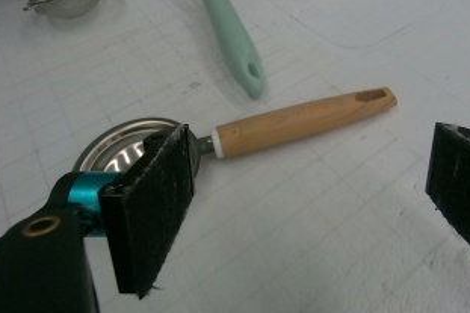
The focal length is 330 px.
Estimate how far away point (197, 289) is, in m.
0.16
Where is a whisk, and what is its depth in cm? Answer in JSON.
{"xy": [238, 40], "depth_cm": 24.0}
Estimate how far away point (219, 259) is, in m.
0.17
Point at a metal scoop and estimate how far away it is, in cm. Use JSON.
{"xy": [65, 0], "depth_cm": 27.1}
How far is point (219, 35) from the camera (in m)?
0.25
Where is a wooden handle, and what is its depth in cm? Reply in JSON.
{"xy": [277, 127], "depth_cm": 19.5}
